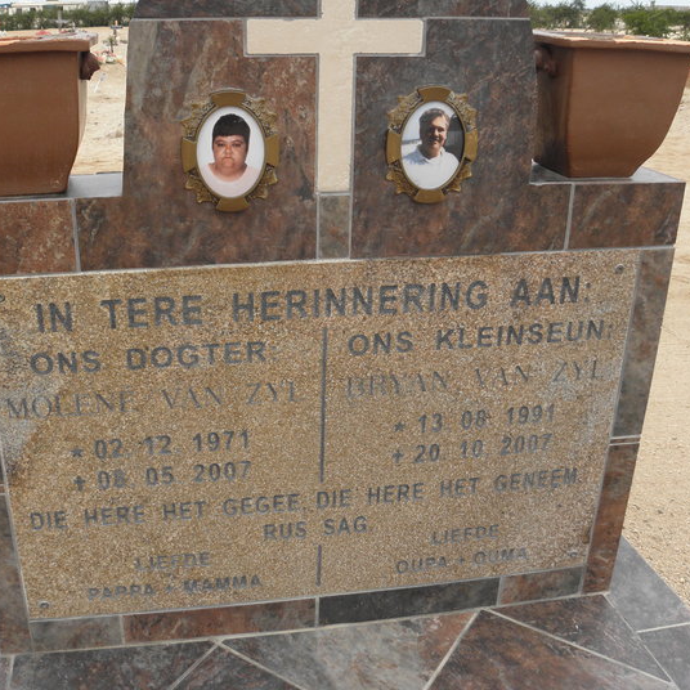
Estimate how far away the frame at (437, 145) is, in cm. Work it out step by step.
Endpoints: (431, 86), (431, 204)
True size ~ 16.4 cm
Apparent size = 204 - 86 = 118 px
Focal length ~ 770 px
Depth = focal length * true size / apparent size = 770 * 16.4 / 118 = 107.0 cm
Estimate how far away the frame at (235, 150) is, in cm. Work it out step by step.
Endpoints: (229, 89), (229, 212)
True size ~ 16.4 cm
Apparent size = 212 - 89 = 123 px
Depth = focal length * true size / apparent size = 770 * 16.4 / 123 = 102.7 cm
